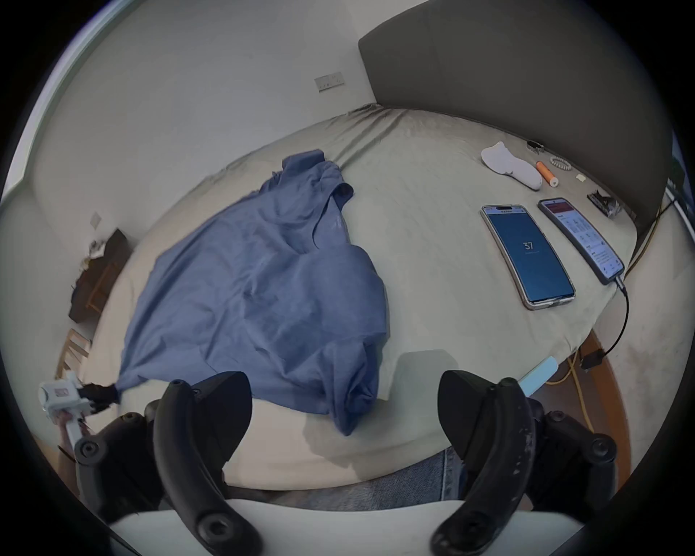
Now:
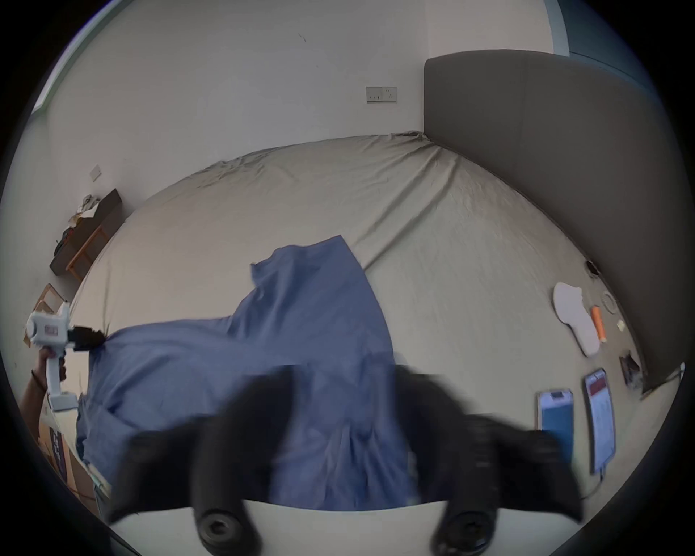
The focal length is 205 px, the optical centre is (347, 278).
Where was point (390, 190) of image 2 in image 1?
[345, 143]
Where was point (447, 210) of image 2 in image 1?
[389, 140]
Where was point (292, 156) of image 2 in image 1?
[268, 151]
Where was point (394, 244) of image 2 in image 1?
[346, 167]
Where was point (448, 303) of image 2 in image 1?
[387, 180]
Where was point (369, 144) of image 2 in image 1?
[329, 124]
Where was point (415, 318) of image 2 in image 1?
[362, 192]
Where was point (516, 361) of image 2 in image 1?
[452, 194]
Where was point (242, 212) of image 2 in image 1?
[236, 193]
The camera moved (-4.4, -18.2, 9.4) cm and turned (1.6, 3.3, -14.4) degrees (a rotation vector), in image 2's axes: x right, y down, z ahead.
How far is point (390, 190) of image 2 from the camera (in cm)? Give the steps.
Match in image 1: (345, 143)
Lens distortion: too large to triangulate
Estimated depth ≈ 47.8 cm
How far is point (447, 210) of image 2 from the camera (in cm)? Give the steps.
Match in image 1: (389, 140)
Lens distortion: too large to triangulate
Estimated depth ≈ 41.0 cm
